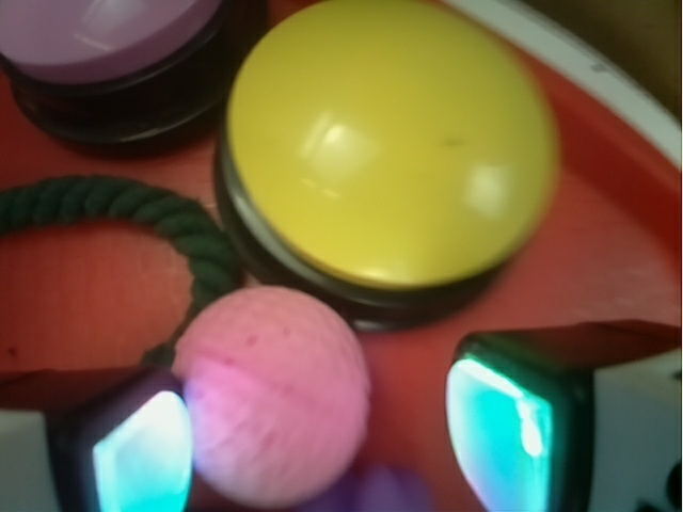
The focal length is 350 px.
distance camera the surface at (131, 238)
Tell me briefly.

Approximately 11.7 centimeters.

How far is the surface at (613, 244) from where the picture was taken? Tell me briefly.

Close to 11.9 centimeters.

In this picture, how far from the camera is the surface at (201, 233)? Answer in a sentence.

The depth is 11.0 centimeters.

Say the depth of the surface at (559, 254). Answer in a sentence.

It's roughly 11.8 centimeters from the lens.

Distance of the surface at (674, 285) from the lens? Answer in a sentence.

Its depth is about 11.6 centimeters.

i need the depth for the surface at (74, 201)
Tell me briefly.

Close to 11.3 centimeters.

Say the depth of the surface at (108, 348). Tell me briefly.

11.1 centimeters or so.

